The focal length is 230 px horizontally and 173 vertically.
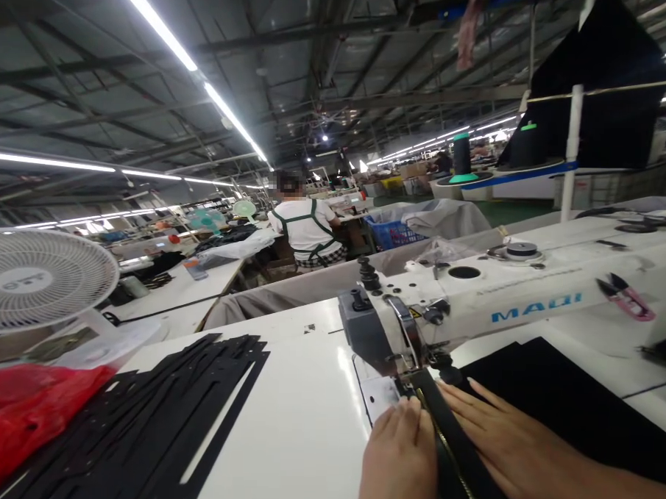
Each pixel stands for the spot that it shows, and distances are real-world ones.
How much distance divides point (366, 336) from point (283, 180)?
1491 mm

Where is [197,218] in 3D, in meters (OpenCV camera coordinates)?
(-1.433, -0.442, 2.510)

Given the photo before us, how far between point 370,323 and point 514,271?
6.26 inches

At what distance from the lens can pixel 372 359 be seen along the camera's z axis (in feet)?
0.753

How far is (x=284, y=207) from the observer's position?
1.528m

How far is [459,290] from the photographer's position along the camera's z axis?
215 mm

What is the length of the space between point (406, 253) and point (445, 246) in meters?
0.171

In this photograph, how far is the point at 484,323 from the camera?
0.725 ft

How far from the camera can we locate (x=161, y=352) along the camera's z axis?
0.577 m

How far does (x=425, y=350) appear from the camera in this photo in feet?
0.755

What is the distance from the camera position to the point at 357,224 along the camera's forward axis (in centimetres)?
232.9

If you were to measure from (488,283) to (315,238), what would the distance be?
133.9 cm

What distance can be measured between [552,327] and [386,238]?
1202mm

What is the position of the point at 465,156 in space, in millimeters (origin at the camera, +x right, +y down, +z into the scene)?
(295, -275, 489)

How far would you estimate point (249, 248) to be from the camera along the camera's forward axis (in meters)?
1.550

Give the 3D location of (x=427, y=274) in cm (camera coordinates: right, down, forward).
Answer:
(10.6, 3.7, 25.2)

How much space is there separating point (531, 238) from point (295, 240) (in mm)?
1352

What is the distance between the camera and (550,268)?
216 mm
